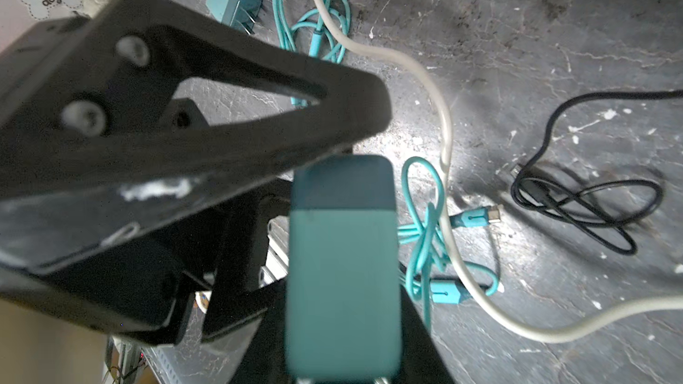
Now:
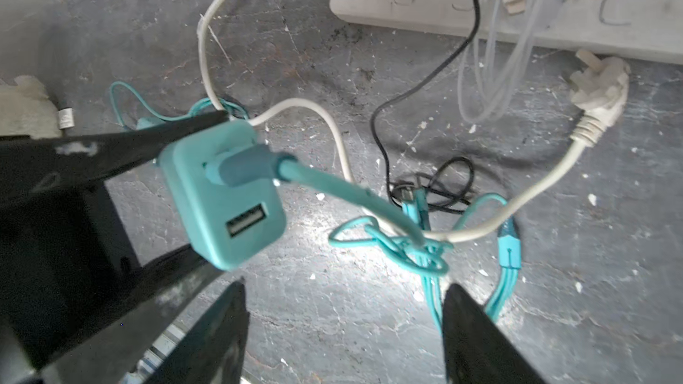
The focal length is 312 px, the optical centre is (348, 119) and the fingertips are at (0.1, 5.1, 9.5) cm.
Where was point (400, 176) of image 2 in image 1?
[537, 163]
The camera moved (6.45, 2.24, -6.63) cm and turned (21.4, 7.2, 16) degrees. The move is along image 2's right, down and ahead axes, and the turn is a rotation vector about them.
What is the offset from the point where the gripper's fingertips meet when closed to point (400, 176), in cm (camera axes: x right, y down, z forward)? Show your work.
Same point in image 1: (537, 163)
Lens distortion: small
Corrected for the turn = (537, 163) rotated by (-21.4, -7.2, -16) degrees = (523, 232)
Shift in x = 523 - 400 = 123 px
Pixels from centre = 523 - 348 = 175 px
Depth = (focal length * move right - pixels from centre * move ahead) / shift = (312 * 6.45 - 175 * (-6.63)) / 123 = (2012.4 - (-1160.25)) / 123 = 3172.65 / 123 = 25.8 cm
Right of the camera ≈ 4.3 cm
Down from the camera ≈ 4.5 cm
Offset = (right, down, depth) - fingertips = (4.3, 4.5, 25.8) - (0.1, 5.1, 9.5) = (4.2, -0.6, 16.3) cm
Between the fingers? no
